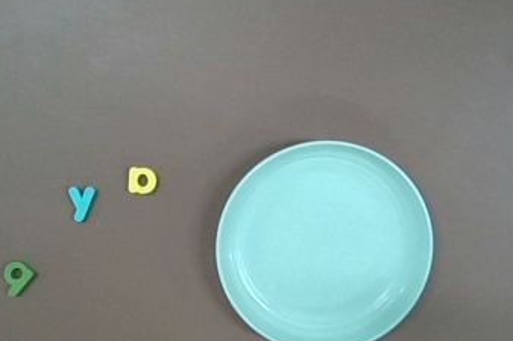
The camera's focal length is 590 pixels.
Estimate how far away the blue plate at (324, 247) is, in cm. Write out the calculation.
Actual size ≈ 19.8 cm
Edges: (216, 247), (431, 247)
Apparent size = 431 - 216 = 215 px
Depth = focal length · actual size / apparent size = 590 · 19.8 / 215 = 54.3 cm
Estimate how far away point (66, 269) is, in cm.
56.2
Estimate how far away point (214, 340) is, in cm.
57.2
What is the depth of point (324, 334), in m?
0.56
